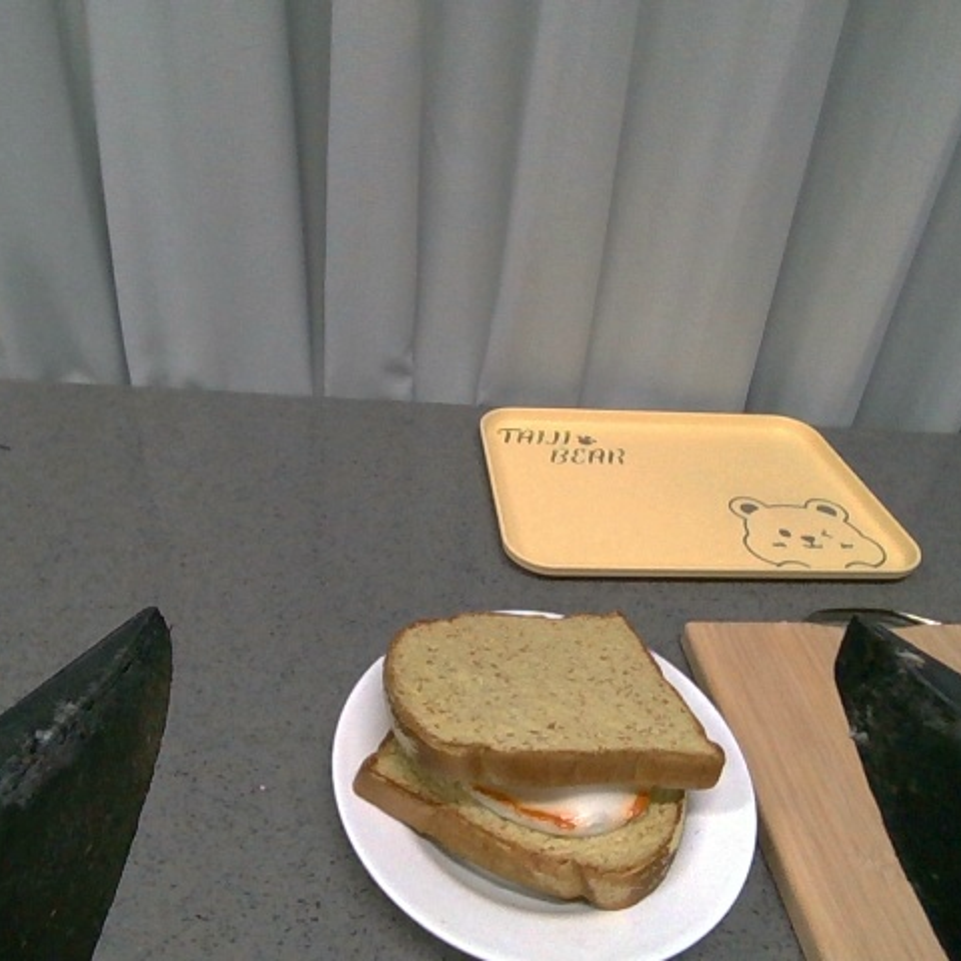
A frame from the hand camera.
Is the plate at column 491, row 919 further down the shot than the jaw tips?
yes

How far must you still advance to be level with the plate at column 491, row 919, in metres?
0.115 metres

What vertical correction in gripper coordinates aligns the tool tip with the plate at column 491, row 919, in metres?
down: 0.242 metres

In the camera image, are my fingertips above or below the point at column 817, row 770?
above

